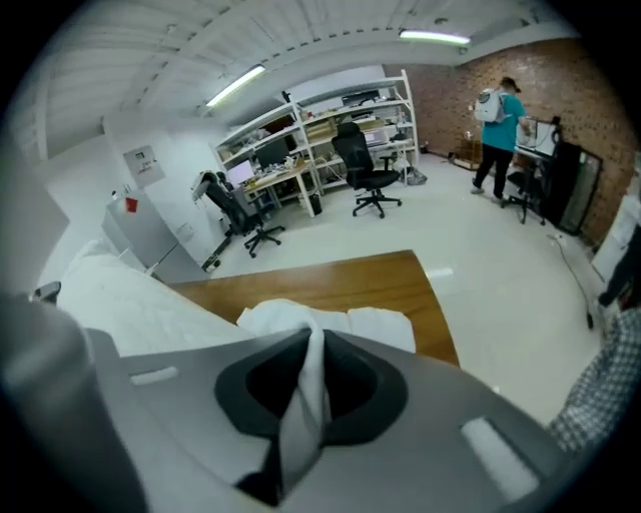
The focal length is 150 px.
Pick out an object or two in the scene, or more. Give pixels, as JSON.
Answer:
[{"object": "bunched pillowcase", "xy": [289, 320]}]

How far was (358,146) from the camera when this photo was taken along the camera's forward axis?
1178mm
